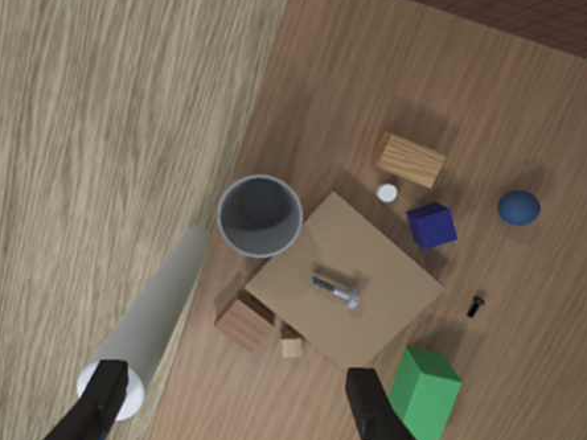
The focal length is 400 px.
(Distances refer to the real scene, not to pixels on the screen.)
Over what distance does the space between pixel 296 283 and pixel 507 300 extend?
0.261m

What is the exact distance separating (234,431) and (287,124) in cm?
41.8

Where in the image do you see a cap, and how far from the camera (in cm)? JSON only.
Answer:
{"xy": [386, 192], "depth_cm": 47.8}

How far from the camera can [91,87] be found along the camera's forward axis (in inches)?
40.55

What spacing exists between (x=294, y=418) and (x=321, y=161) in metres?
0.347

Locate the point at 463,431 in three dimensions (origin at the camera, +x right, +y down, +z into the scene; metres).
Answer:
(0.221, 0.278, 0.578)

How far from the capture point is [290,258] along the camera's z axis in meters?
0.474

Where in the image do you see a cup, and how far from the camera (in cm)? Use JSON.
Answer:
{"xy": [259, 216], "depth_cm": 48.3}

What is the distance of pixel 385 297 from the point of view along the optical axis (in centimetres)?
49.3

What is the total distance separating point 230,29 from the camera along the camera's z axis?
1019 mm

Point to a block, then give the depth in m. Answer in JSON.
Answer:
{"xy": [245, 321], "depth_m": 0.491}

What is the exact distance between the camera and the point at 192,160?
3.600 ft

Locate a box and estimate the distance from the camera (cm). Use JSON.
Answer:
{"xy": [344, 264], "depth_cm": 48.0}

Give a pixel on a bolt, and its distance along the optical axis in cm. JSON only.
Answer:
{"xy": [335, 290], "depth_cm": 46.9}

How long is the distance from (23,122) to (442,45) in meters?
1.089

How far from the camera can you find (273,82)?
1.474 feet

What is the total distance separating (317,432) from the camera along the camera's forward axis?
0.568 meters

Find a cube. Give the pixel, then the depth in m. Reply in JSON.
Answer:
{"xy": [291, 342], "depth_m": 0.504}

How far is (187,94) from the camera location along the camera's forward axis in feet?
3.451

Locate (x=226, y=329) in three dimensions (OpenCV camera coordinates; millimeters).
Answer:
(-83, 133, 492)
